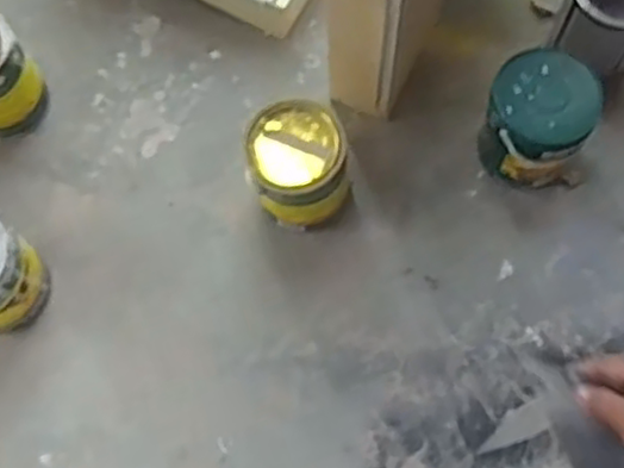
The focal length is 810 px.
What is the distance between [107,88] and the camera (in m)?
1.564

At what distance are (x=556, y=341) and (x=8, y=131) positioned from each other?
1.079 meters

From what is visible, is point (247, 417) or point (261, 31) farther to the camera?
point (261, 31)

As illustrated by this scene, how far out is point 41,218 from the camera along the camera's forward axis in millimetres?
1490

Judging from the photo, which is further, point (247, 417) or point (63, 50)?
point (63, 50)

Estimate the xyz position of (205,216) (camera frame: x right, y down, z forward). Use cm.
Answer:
(-19.6, -3.5, 149.1)

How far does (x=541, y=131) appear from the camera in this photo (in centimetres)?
128.2

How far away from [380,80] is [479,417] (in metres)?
0.581

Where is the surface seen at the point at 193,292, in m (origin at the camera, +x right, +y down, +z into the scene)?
(-0.211, 0.101, 1.449)

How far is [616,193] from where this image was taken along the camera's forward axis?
1.461 metres

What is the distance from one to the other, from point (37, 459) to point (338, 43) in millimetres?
861

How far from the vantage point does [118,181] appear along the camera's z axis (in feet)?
4.995

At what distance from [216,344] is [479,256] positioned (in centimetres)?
49.4

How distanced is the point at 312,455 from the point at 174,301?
35.3 cm

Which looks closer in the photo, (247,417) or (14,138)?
(247,417)

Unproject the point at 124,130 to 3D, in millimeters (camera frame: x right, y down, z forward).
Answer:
(-362, -201, 1546)

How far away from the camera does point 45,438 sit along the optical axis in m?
1.378

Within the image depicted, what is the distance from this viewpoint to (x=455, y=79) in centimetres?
162.3

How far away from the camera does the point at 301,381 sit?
137.7 centimetres

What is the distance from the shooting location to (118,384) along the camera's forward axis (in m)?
1.386

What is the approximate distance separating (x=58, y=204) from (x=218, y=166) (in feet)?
1.001
